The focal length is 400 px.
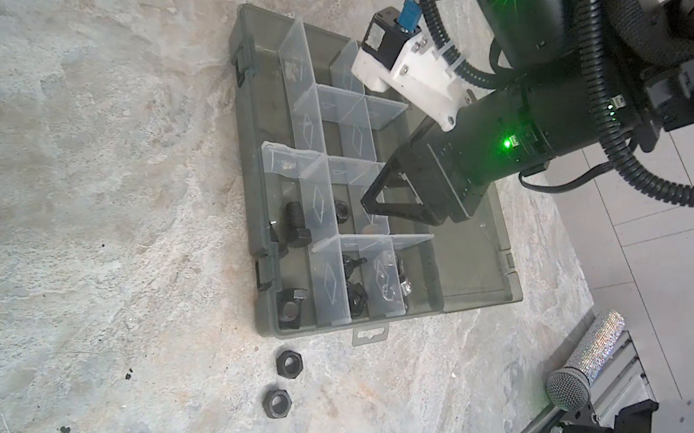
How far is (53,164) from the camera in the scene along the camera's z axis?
29.8 cm

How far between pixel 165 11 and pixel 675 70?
1.343 feet

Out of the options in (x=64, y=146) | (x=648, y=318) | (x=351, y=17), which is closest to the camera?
(x=64, y=146)

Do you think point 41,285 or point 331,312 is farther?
point 331,312

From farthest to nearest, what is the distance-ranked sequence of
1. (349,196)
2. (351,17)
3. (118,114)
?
(351,17) → (349,196) → (118,114)

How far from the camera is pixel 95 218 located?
303mm

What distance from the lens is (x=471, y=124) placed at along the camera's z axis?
0.290 m

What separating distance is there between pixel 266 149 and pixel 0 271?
207mm

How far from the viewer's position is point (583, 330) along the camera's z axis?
2.167ft

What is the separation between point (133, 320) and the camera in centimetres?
29.7

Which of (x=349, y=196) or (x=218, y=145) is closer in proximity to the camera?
(x=218, y=145)

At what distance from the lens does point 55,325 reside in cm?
26.9

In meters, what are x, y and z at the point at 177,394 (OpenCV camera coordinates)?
(-0.130, 0.128, 0.299)

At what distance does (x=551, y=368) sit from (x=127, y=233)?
1.892 ft

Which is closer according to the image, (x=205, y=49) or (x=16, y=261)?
(x=16, y=261)

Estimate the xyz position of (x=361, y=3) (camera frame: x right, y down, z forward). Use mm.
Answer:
(19, -282, 573)

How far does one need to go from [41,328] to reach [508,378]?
506 millimetres

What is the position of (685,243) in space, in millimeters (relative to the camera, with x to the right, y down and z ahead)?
(554, 42, 664)

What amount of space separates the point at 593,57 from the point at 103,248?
34.3 centimetres

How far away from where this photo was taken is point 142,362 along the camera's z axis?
0.959ft

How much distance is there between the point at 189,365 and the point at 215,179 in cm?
15.5

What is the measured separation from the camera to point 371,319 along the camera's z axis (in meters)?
0.399

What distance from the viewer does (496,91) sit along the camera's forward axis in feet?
0.925
